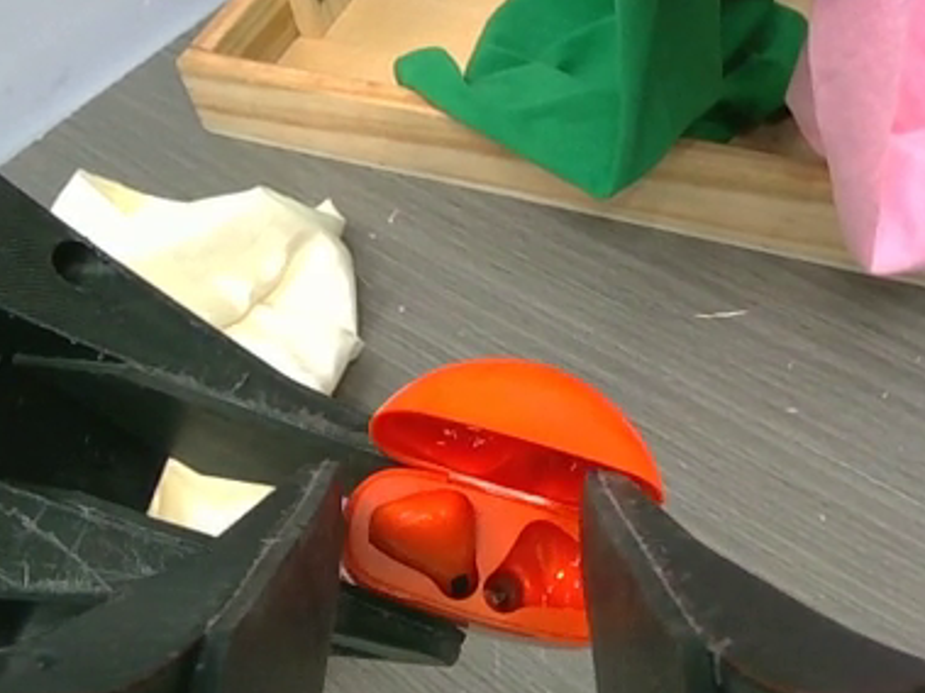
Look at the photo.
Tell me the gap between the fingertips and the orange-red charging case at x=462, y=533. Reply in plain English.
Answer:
Right now, the orange-red charging case at x=462, y=533 is 0.7 cm from the gripper tips.
